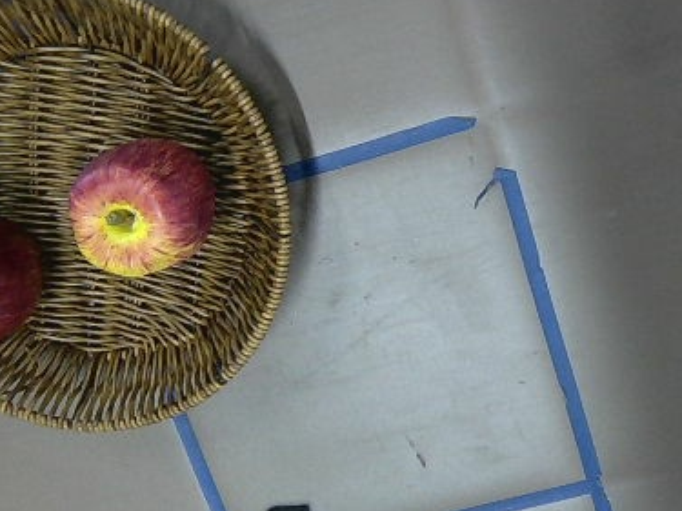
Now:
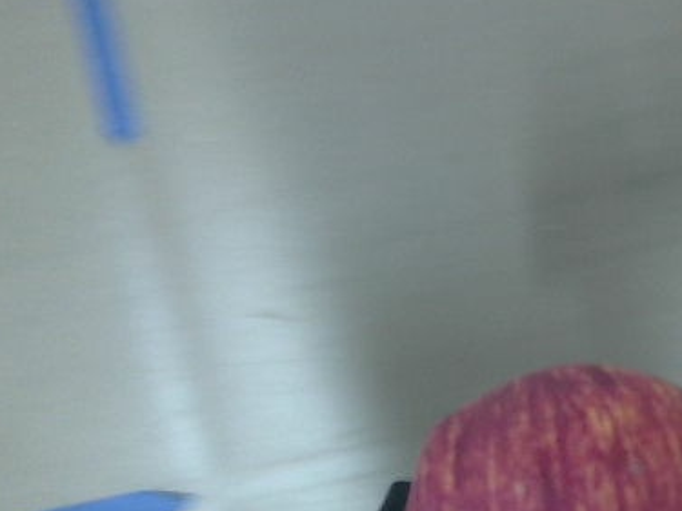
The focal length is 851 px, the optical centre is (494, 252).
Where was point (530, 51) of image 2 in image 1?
out of view
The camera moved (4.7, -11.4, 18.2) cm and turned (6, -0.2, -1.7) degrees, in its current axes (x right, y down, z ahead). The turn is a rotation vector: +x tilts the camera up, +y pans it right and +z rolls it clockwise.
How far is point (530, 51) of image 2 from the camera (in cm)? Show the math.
Match in image 1: out of view, so can't triangulate
Estimated depth ≈ 25.8 cm
